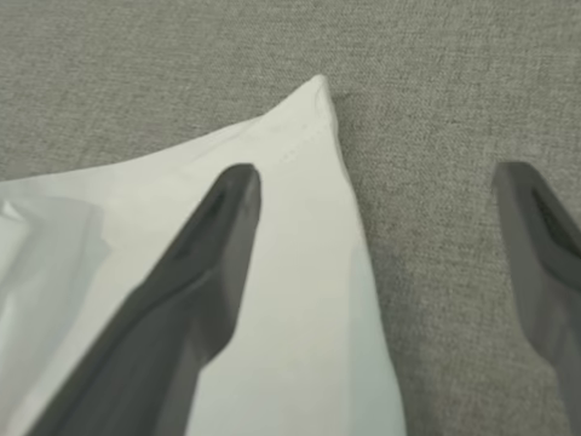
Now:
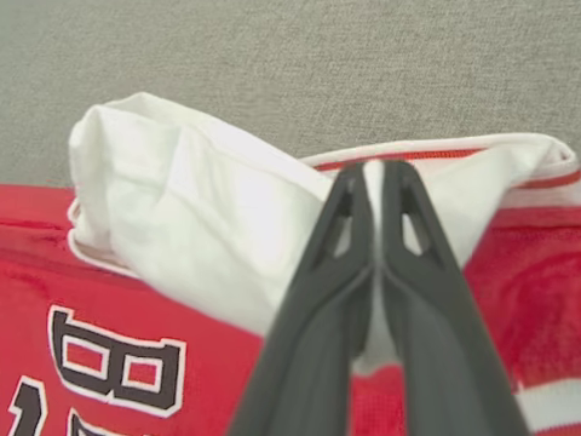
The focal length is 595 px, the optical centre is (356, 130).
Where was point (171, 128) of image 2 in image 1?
moved
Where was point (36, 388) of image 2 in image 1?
out of view
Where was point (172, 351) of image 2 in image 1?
out of view
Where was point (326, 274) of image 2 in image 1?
on the gripper
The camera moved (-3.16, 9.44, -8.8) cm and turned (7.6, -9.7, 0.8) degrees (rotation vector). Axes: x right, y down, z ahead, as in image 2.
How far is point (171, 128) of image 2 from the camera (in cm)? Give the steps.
In image 1: it moved, so can't triangulate
Estimated depth: about 14.5 cm
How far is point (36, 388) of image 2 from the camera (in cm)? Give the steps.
In image 1: out of view, so can't triangulate
Estimated depth: about 23.2 cm
